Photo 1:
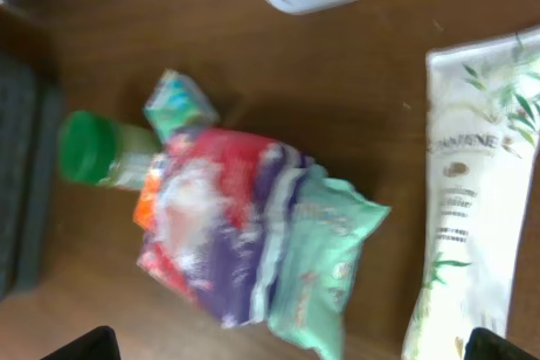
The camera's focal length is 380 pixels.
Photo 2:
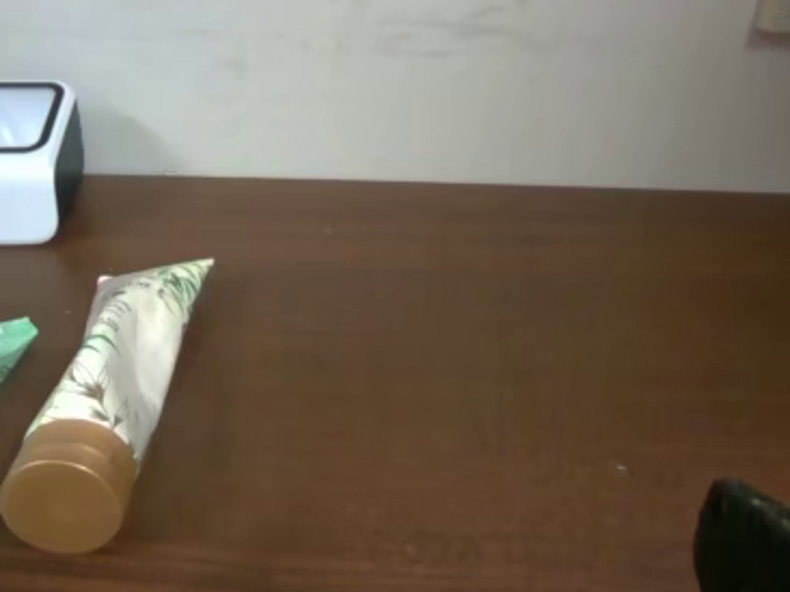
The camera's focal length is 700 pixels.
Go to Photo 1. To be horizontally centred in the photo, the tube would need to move left.
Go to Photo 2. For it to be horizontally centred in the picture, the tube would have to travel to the right.
